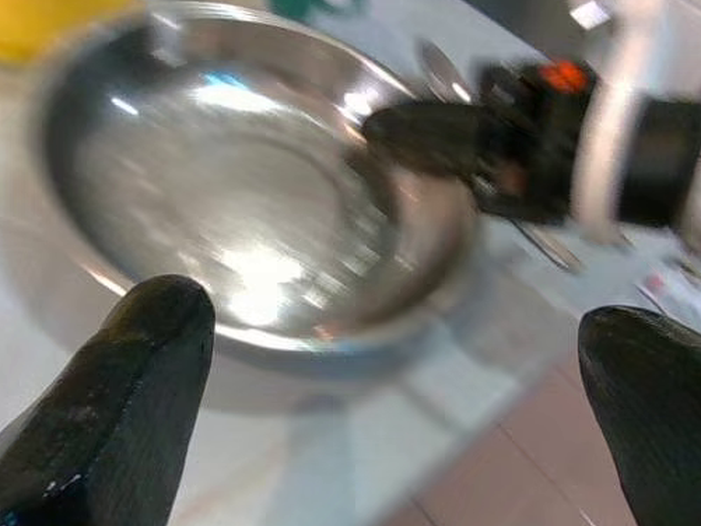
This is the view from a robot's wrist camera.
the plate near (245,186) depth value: 9.7 inches
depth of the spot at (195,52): 10.0 inches
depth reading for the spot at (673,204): 7.2 inches
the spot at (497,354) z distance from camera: 9.1 inches
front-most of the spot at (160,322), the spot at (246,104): the spot at (160,322)
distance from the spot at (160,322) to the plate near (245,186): 6.9 inches
